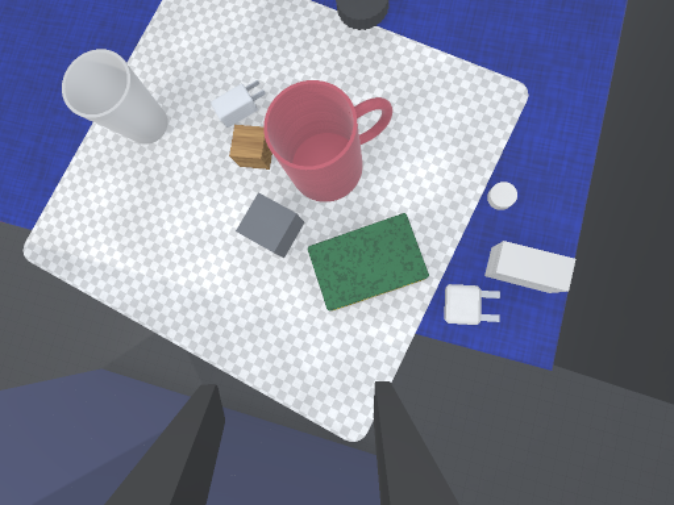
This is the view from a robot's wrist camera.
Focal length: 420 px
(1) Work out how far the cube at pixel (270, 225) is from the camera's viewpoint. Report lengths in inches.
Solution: 15.3 inches
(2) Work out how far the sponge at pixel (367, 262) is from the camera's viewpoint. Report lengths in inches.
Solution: 15.1 inches
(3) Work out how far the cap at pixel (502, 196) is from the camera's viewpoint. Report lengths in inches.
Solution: 15.8 inches
